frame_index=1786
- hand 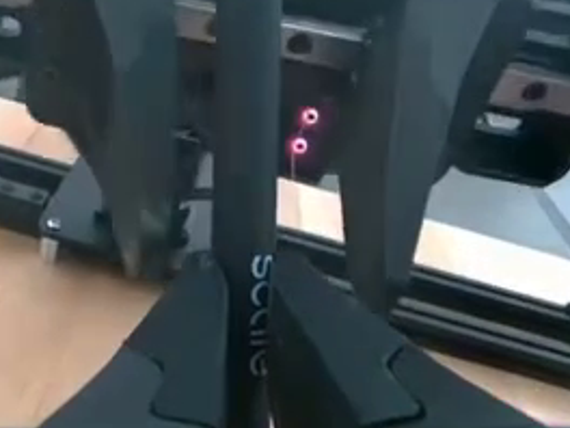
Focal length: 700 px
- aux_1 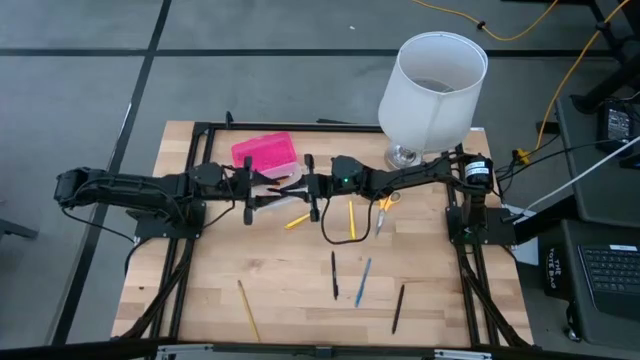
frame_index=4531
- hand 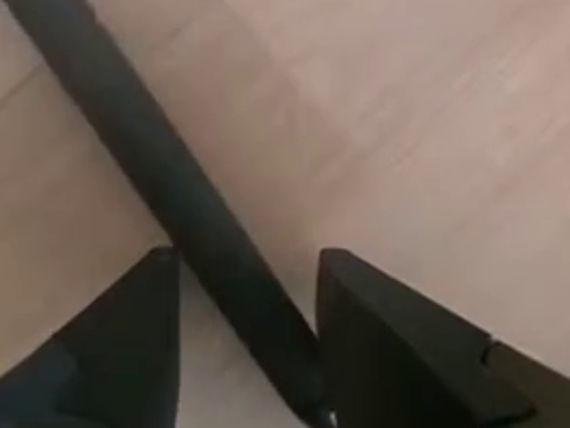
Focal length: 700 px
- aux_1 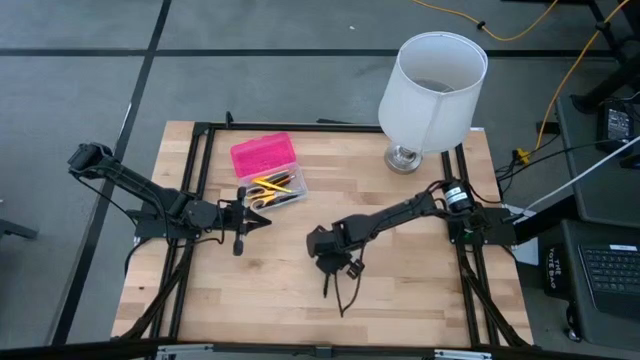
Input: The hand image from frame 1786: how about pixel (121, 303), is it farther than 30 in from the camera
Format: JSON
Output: {"answer": false}
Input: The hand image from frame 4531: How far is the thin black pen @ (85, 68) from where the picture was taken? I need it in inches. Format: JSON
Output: {"answer_in": 3.7}
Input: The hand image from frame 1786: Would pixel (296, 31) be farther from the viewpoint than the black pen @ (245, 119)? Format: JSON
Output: {"answer": true}
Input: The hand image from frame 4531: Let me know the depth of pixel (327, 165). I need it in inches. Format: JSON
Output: {"answer_in": 4.2}
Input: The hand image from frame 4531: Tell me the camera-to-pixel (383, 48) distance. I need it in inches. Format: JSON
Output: {"answer_in": 4.2}
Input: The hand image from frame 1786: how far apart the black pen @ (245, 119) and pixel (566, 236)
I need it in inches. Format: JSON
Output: {"answer_in": 123.8}
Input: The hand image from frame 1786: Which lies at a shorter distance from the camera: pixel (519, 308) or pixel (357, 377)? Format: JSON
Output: {"answer": "pixel (357, 377)"}
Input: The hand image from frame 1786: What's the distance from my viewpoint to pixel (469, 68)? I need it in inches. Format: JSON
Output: {"answer_in": 6.6}
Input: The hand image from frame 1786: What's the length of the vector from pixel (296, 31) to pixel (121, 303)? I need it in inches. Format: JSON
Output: {"answer_in": 11.2}
